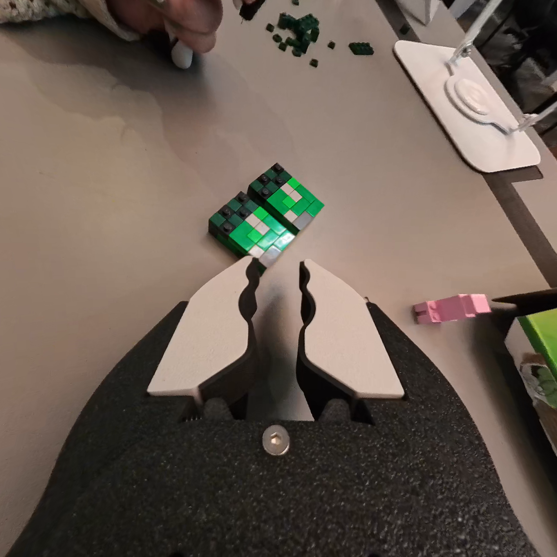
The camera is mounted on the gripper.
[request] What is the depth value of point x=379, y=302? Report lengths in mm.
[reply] 181
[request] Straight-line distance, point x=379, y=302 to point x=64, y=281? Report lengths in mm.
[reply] 204
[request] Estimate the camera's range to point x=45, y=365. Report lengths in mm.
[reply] 115
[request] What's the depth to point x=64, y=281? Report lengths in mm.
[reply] 128
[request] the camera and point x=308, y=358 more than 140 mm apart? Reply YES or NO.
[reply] NO
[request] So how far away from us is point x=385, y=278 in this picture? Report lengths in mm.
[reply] 190
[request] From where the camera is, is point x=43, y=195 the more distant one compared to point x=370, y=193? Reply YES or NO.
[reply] NO
